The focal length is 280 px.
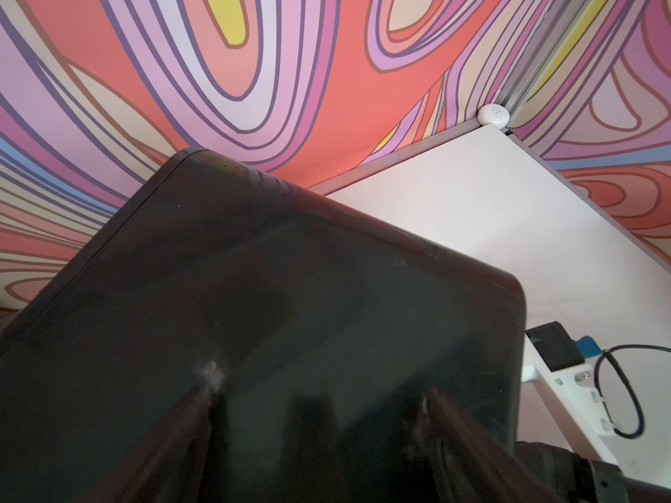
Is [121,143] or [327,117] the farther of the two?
[327,117]

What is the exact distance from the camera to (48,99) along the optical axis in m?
0.19

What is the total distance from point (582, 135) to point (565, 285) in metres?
0.26

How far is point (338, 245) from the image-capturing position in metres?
0.13

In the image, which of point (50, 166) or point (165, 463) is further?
point (50, 166)

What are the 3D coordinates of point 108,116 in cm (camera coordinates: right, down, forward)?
(-18.9, -10.5, 21.9)

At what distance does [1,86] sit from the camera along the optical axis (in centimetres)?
17.2

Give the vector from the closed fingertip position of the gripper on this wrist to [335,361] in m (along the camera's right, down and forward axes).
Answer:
(0.007, -0.014, 0.001)

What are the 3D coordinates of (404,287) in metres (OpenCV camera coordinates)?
(0.028, 0.014, 0.117)

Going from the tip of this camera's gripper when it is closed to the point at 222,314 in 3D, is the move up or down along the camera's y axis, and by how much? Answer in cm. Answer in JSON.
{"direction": "up", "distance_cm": 2.7}

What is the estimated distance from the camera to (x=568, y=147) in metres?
0.49

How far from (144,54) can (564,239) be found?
494 mm

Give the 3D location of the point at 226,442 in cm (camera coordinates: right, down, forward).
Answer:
(-3.3, 5.4, 8.4)

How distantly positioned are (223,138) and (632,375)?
1.569ft

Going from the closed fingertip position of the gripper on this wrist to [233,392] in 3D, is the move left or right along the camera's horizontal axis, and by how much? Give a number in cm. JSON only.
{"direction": "left", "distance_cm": 2.6}

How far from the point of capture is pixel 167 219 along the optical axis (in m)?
0.12

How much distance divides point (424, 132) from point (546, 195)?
0.20 m

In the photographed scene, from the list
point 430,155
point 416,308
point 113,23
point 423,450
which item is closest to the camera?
point 423,450

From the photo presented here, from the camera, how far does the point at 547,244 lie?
37.9 centimetres

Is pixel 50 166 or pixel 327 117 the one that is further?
pixel 327 117

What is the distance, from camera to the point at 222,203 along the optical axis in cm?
13.3

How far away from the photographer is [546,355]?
22.7 cm

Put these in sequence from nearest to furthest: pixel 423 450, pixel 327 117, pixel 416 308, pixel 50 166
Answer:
pixel 423 450
pixel 416 308
pixel 50 166
pixel 327 117

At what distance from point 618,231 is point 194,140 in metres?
0.54

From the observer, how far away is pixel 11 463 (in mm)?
82

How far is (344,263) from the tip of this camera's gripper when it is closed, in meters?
0.05
